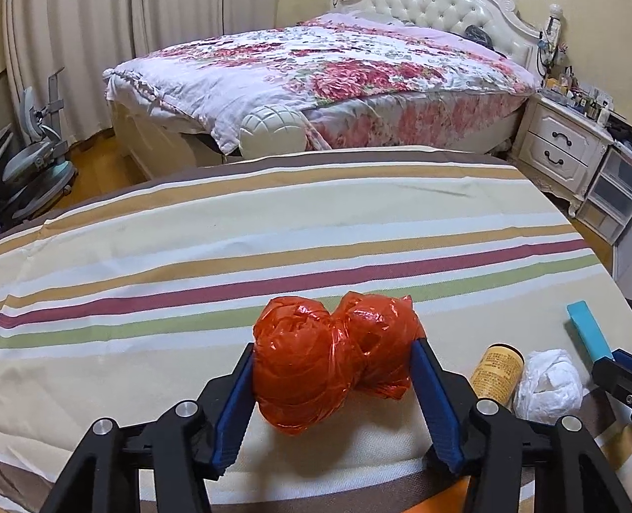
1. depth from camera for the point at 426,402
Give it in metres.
0.087 m.
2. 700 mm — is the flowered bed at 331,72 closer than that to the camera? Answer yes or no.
Yes.
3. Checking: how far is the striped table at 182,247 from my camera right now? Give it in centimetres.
20.4 cm.
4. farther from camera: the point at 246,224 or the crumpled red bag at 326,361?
The point at 246,224.
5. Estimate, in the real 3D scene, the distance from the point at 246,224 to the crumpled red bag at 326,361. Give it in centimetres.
14.7 cm.
